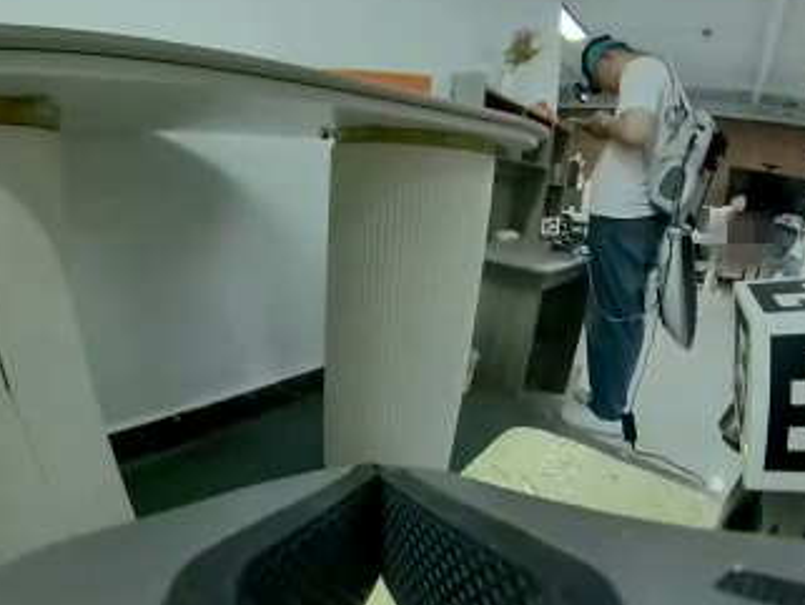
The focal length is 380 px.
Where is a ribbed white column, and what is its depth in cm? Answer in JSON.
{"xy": [407, 292], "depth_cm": 58.2}
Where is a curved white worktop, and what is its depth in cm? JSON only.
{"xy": [84, 66], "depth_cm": 19.2}
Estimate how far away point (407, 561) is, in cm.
8.7
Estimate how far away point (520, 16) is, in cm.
140.1
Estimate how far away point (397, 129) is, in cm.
49.9
